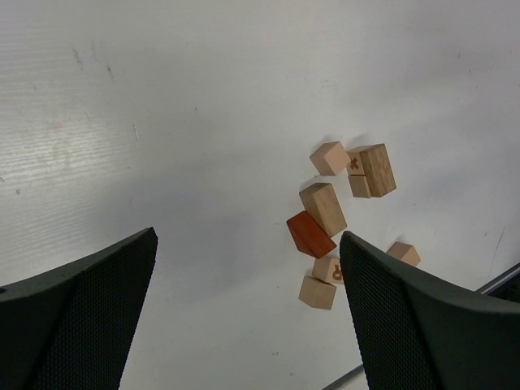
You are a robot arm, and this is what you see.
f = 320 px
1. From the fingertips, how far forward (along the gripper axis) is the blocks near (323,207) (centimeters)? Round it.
14 cm
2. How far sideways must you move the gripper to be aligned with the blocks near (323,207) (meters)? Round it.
Right 0.08 m
